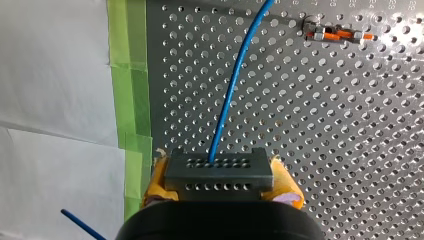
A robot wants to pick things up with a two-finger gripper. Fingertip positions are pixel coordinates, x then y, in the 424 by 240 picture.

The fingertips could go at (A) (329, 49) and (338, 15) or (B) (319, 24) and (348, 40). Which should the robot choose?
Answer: A

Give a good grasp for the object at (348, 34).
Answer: [[326, 53], [336, 10]]

